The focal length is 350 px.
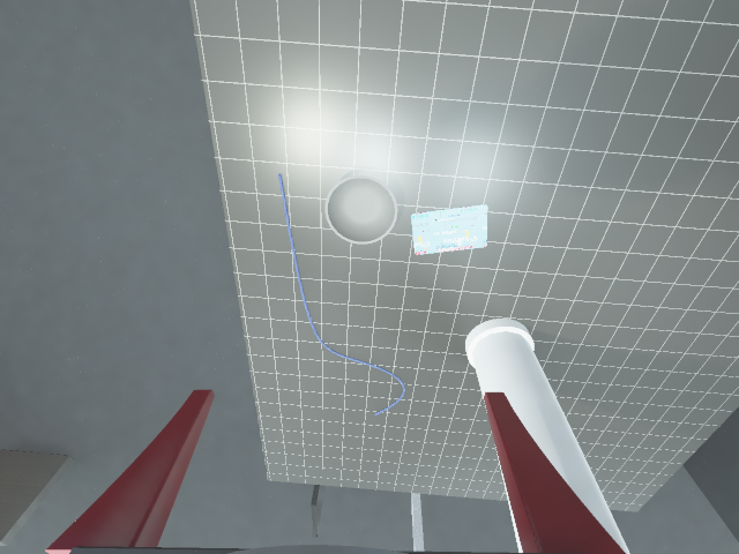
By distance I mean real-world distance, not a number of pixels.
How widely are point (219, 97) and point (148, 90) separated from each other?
41.80 inches

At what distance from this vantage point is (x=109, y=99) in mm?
1155

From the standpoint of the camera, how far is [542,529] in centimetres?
9.1

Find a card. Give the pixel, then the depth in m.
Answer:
[449,230], 0.410 m

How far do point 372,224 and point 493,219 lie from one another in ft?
0.46

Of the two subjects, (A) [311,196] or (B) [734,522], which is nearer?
(A) [311,196]

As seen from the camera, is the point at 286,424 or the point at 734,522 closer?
the point at 286,424

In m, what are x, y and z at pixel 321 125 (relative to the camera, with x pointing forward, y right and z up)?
(0.357, -0.049, 0.155)

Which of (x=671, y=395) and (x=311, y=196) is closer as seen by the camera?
(x=311, y=196)

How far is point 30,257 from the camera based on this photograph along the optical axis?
150.2 cm

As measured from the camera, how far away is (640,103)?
0.33 metres

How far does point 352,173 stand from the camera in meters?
0.38

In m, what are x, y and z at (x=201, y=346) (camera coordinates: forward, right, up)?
(1.732, -0.835, -0.347)

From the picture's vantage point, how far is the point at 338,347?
51.8 cm

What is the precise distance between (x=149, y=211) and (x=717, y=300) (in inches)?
63.67

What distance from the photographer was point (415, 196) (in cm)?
39.1

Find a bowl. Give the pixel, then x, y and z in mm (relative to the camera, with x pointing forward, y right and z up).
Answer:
[360,209], at (398, -10, 77)

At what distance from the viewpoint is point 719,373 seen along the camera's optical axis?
0.51 meters

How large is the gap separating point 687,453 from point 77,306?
7.164ft
